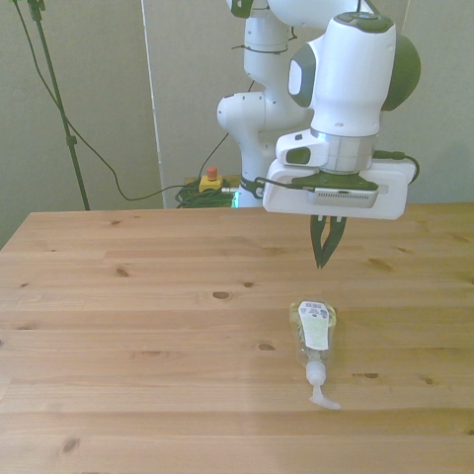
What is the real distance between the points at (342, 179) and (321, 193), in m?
0.037
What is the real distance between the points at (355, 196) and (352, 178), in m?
0.033
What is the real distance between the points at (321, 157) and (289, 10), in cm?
32.1
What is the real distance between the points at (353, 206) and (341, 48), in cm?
21.1
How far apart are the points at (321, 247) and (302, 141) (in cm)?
17.1
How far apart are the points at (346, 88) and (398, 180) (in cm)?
15.3
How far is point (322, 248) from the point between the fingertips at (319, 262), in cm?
3.5
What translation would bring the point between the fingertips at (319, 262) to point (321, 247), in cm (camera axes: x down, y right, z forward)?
-2.5, -0.5, -2.7
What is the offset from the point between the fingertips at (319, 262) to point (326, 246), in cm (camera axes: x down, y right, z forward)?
-2.6, 0.2, -2.9
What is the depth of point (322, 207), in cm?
56.6
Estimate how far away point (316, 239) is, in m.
0.601
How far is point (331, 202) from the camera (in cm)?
56.0
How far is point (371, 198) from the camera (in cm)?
54.8
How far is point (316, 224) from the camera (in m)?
0.589
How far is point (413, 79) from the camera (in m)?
0.537
